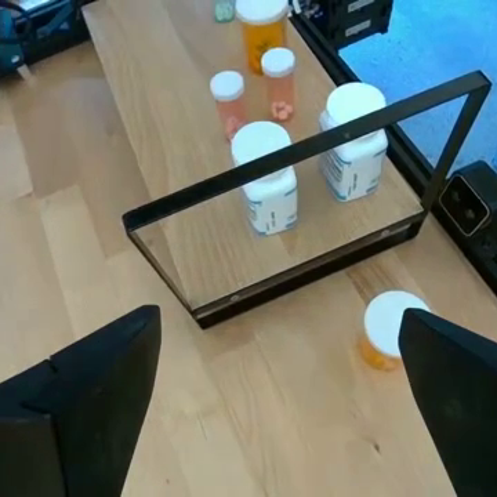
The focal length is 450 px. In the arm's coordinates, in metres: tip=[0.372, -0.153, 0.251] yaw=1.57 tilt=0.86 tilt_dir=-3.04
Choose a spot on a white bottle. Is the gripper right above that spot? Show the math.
White bottle: pixel (262, 137)
Where the gripper would land: (300, 444)
Error right in the picture ≈ -0.010 m
Error up in the picture ≈ 0.175 m
Picture right, in the arm's axes = (cos(yaw), sin(yaw)) = (cos(1.57), sin(1.57)) = (0.001, 1.000)
Picture up, in the arm's axes = (-sin(yaw), cos(yaw)) = (-1.000, 0.001)
Move = error right × picture right + error up × picture up = -0.010 × (0.001, 1.000) + 0.175 × (-1.000, 0.001) = (-0.175, -0.010) m
Goal = tip + move = (0.372, -0.153) + (-0.175, -0.010) = (0.197, -0.163) m
Length of the move = √((-0.175)² + (-0.010)²) = 0.175 m
Lined up (within 0.02 m)? 0.175 ≥ 0.02, so no
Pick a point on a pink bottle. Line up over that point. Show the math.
Pink bottle: pixel (227, 83)
Where the gripper would land: (300, 444)
Error right in the picture ≈ -0.038 m
Error up in the picture ≈ 0.251 m
Picture right, in the arm's axes = (cos(yaw), sin(yaw)) = (cos(1.57), sin(1.57)) = (0.001, 1.000)
Picture up, in the arm's axes = (-sin(yaw), cos(yaw)) = (-1.000, 0.001)
Move = error right × picture right + error up × picture up = -0.038 × (0.001, 1.000) + 0.251 × (-1.000, 0.001) = (-0.251, -0.038) m
Goal = tip + move = (0.372, -0.153) + (-0.251, -0.038) = (0.121, -0.191) m
Length of the move = √((-0.251)² + (-0.038)²) = 0.254 m
Lined up to begin with (within 0.02 m)? 0.254 ≥ 0.02, so no
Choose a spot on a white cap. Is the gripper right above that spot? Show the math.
White cap: pixel (279, 60)
Where the gripper would land: (300, 444)
Error right in the picture ≈ 0.004 m
Error up in the picture ≈ 0.271 m
Picture right, in the arm's axes = (cos(yaw), sin(yaw)) = (cos(1.57), sin(1.57)) = (0.001, 1.000)
Picture up, in the arm's axes = (-sin(yaw), cos(yaw)) = (-1.000, 0.001)
Move = error right × picture right + error up × picture up = 0.004 × (0.001, 1.000) + 0.271 × (-1.000, 0.001) = (-0.271, 0.004) m
Goal = tip + move = (0.372, -0.153) + (-0.271, 0.004) = (0.101, -0.149) m
Length of the move = √((-0.271)² + 0.004²) = 0.271 m
Lined up (within 0.02 m)? 0.271 ≥ 0.02, so no
